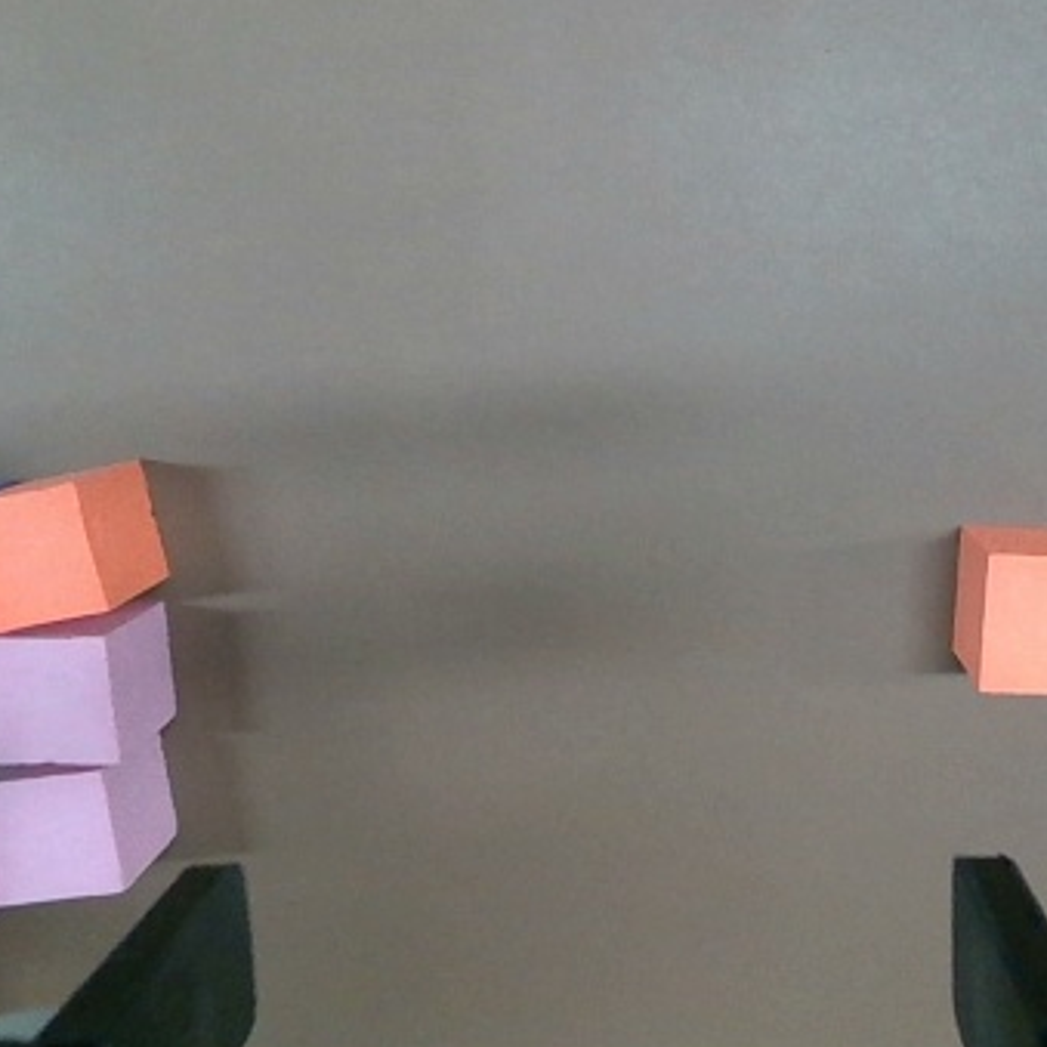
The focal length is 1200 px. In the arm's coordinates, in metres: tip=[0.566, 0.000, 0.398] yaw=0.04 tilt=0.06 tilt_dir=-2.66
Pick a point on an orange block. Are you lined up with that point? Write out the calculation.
Orange block: at (63, 548)
Going straight down, the gripper lands at: (695, 449)
Gap right in the image ≈ -0.273 m
Gap up in the image ≈ -0.032 m
Image right, in the arm's axes = (cos(yaw), sin(yaw)) = (cos(0.04), sin(0.04)) = (0.999, 0.040)
Image up, in the arm's axes = (-sin(yaw), cos(yaw)) = (-0.040, 0.999)
Move = gap right · image right + gap up · image up = -0.273 · (0.999, 0.040) + (-0.032) · (-0.040, 0.999) = (-0.271, -0.043) m
New position = tip + move = (0.566, 0.000) + (-0.271, -0.043) = (0.295, -0.043) m
Distance to move = √((-0.271)² + (-0.043)²) = 0.274 m
Lined up (within 0.02 m)? 0.274 ≥ 0.02, so no
